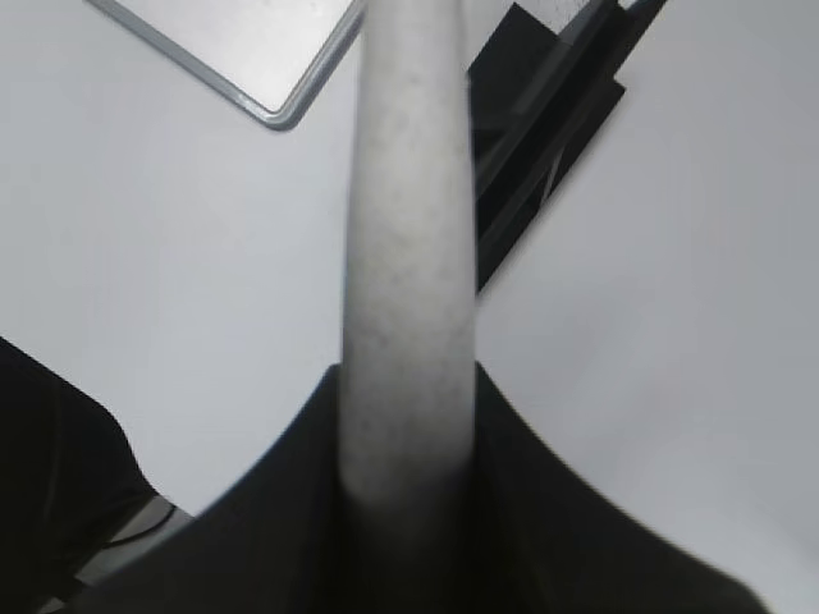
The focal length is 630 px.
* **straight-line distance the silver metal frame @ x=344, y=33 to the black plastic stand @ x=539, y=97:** 15.3 cm
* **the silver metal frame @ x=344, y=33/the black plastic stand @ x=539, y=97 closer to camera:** The black plastic stand
